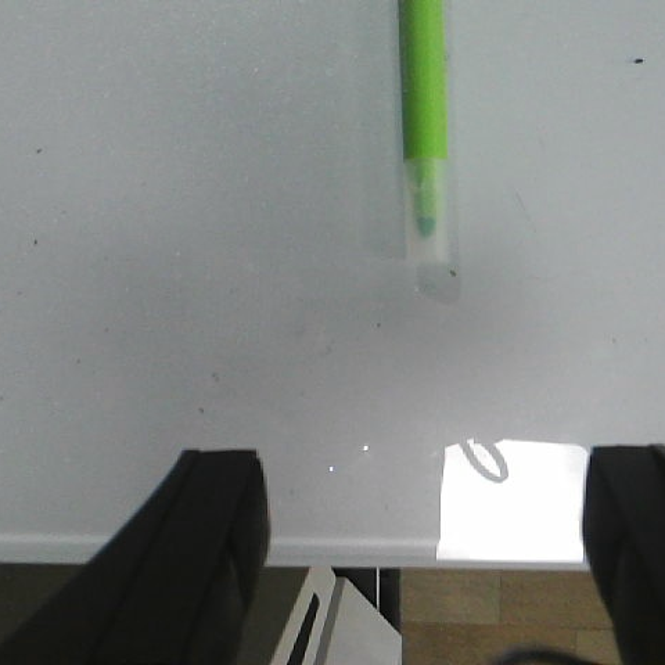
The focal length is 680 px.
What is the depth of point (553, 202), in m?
0.255
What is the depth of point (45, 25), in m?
0.250
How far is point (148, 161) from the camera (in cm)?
25.1
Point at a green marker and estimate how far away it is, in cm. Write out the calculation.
Pixel: (431, 234)
Edge pixels: (404, 148), (447, 146)
Apparent size = √((447 − 404)² + (148 − 146)²) = 43 px
Real size ≈ 1.6 cm
Depth = focal length × real size / apparent size = 680 × 1.6 / 43 = 25.3 cm
